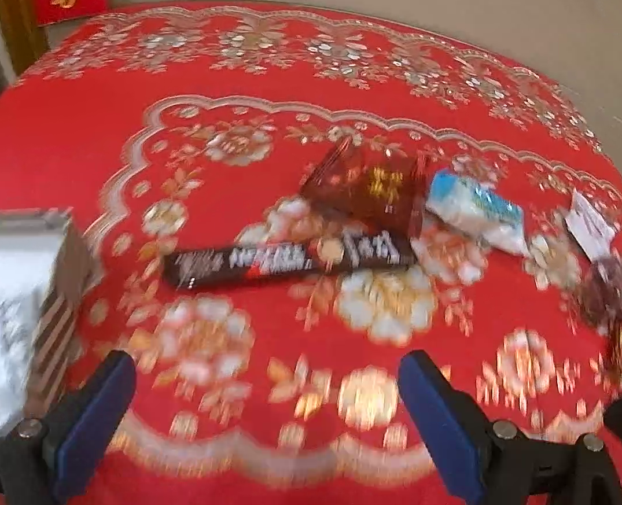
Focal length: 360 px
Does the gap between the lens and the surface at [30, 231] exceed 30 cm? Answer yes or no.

no

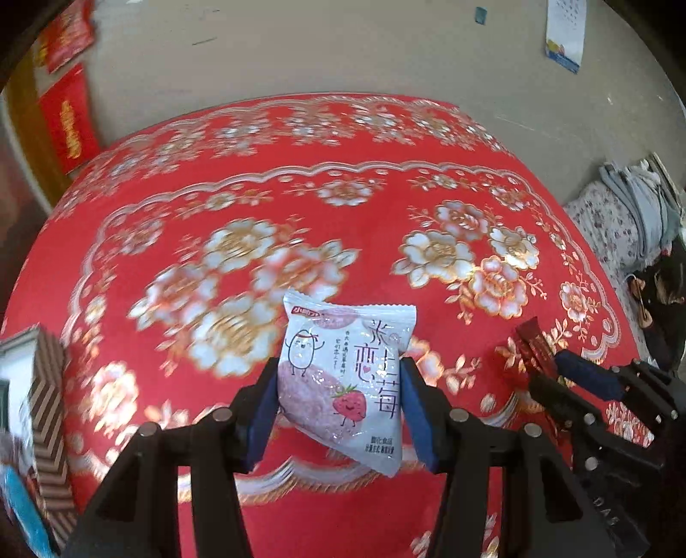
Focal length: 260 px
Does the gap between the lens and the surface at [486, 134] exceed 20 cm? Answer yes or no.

yes

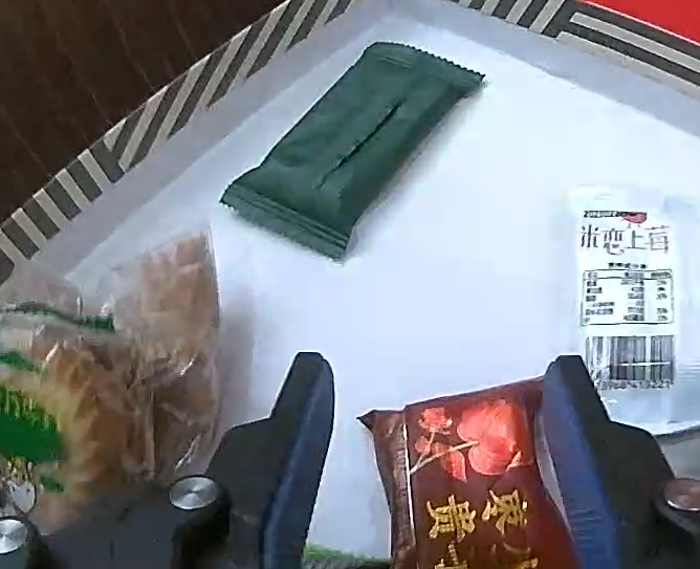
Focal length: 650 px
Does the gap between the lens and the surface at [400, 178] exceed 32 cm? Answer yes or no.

no

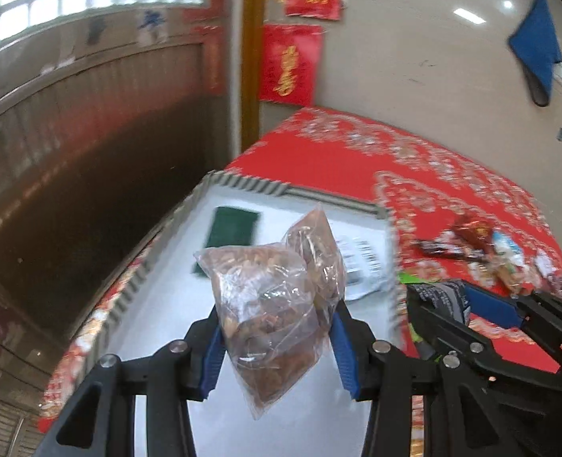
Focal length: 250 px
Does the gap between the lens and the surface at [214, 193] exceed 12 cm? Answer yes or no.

yes

